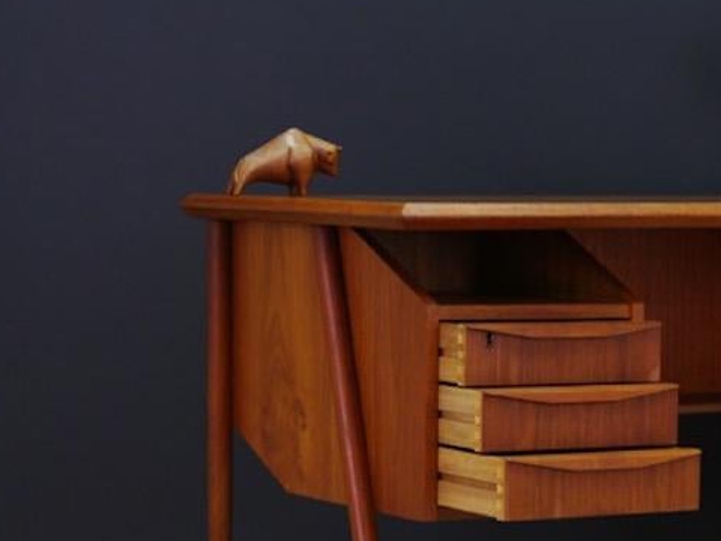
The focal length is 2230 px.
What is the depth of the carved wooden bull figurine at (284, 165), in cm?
287.9
